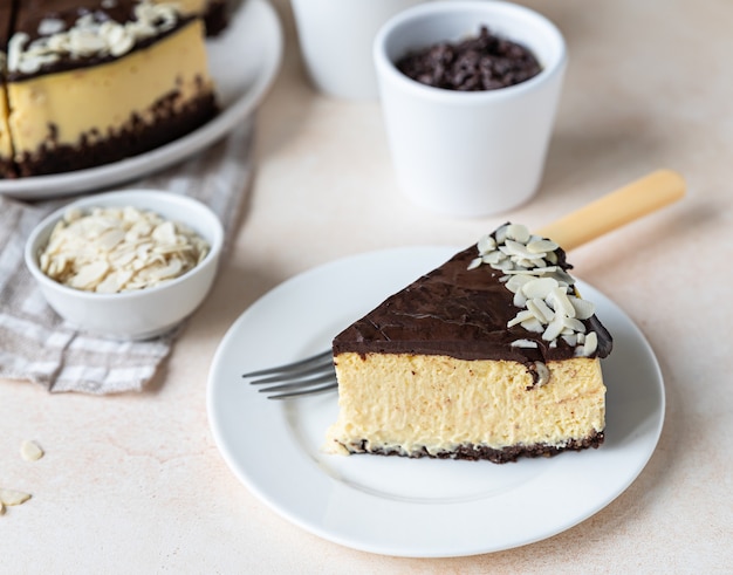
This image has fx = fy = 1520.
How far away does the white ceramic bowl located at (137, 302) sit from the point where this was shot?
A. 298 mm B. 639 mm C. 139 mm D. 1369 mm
B
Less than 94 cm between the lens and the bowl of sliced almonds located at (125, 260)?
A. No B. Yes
B
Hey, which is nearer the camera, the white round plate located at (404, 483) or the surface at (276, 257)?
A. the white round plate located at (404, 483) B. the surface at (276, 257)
A
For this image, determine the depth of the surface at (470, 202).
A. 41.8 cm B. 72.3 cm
B
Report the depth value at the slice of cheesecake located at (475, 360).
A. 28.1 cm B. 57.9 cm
B
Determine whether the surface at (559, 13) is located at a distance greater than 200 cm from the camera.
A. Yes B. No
B
